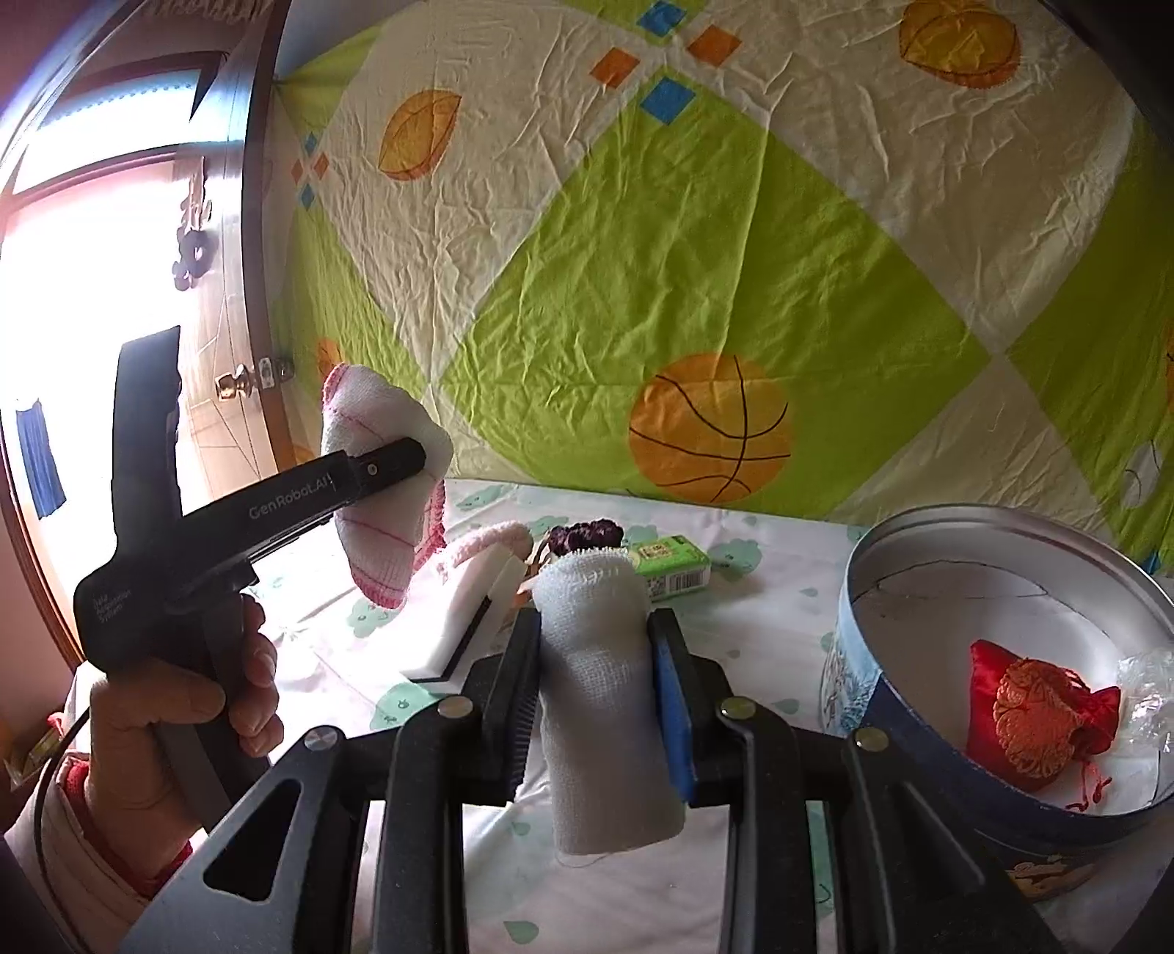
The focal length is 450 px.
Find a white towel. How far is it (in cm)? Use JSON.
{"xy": [613, 793], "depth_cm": 8.8}
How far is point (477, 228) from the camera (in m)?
0.381
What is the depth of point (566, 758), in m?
0.095
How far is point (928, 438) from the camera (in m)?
0.296
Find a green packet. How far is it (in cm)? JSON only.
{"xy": [674, 564], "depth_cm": 30.6}
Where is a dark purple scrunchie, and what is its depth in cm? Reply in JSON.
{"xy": [596, 534], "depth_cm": 34.2}
